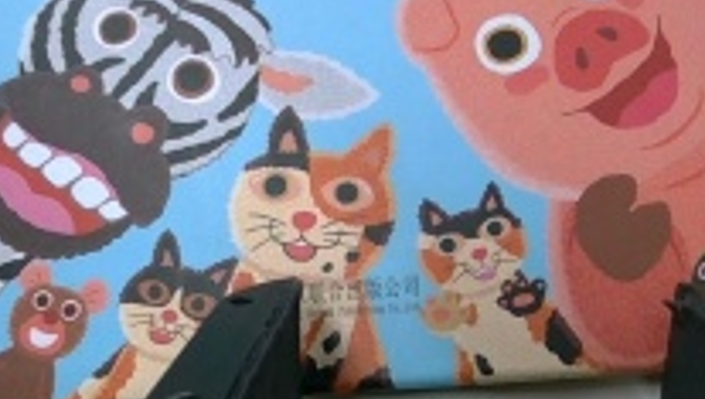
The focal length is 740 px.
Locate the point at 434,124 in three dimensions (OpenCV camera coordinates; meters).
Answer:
(0.011, -0.010, 0.097)

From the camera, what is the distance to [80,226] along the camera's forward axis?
0.101 meters

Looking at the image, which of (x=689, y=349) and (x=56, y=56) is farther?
(x=56, y=56)

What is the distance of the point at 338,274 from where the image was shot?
0.094 meters

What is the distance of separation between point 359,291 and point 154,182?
0.031m

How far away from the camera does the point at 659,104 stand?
0.094 meters

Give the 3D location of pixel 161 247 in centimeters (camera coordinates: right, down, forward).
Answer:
(-2.5, 0.6, 9.8)

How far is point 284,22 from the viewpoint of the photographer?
4.08 inches

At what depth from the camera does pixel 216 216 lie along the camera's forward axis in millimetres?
98

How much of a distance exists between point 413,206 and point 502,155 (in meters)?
0.013

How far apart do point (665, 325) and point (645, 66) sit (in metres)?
0.034

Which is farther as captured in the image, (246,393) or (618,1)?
(618,1)

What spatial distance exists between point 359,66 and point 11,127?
0.158ft

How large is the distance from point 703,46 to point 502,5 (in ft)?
0.088

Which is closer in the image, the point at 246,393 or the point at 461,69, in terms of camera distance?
the point at 246,393

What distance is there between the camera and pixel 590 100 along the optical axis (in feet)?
0.313

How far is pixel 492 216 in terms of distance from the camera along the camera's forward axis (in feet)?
0.305

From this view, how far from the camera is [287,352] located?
84 millimetres

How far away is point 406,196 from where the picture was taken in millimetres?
95

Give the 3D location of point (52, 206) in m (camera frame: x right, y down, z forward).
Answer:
(-0.040, 0.001, 0.102)

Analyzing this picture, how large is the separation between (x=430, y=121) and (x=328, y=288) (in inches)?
1.00
